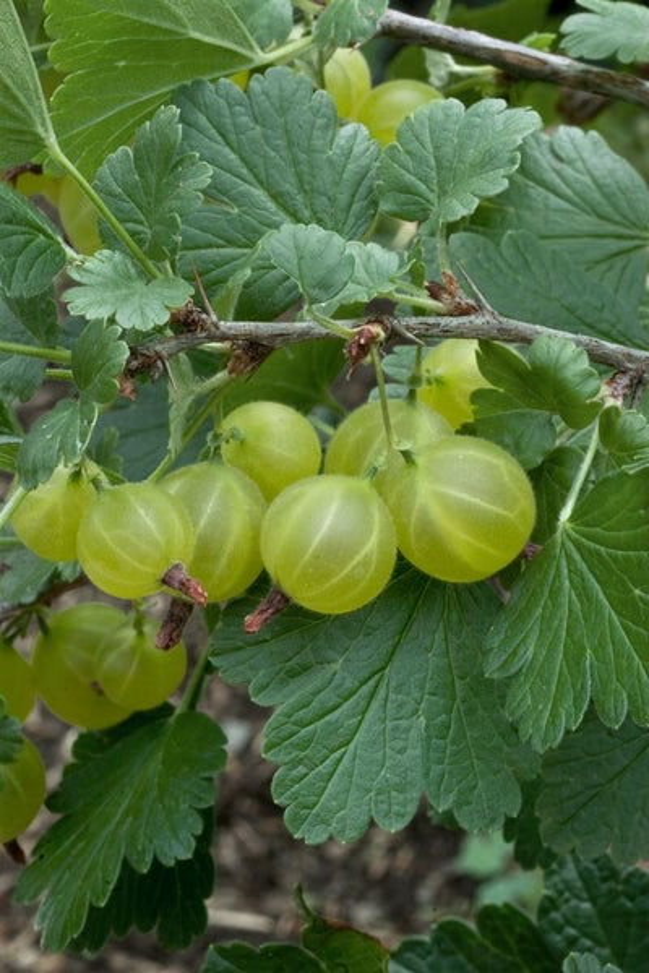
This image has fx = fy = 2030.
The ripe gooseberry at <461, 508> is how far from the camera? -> 241 mm
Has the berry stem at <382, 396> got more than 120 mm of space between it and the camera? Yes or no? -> yes
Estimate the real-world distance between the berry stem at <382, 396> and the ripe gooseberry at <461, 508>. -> 16 mm
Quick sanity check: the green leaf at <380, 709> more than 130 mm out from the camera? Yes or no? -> yes
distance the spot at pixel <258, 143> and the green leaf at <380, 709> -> 77 mm
